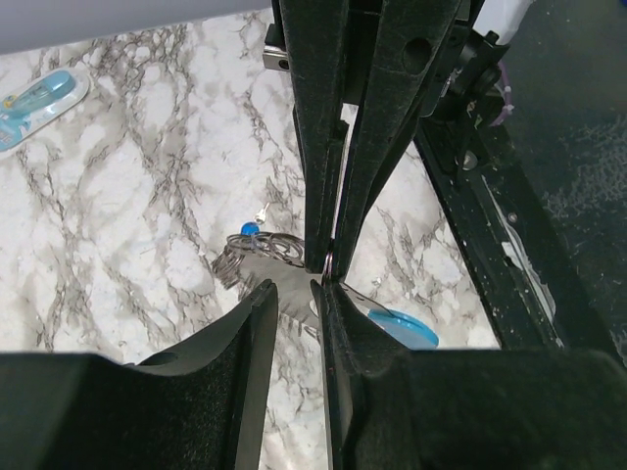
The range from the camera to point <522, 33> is 61 cm.
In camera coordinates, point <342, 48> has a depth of 11 cm.
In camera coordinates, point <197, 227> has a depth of 48 cm.
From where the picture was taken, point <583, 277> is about 48 cm away.
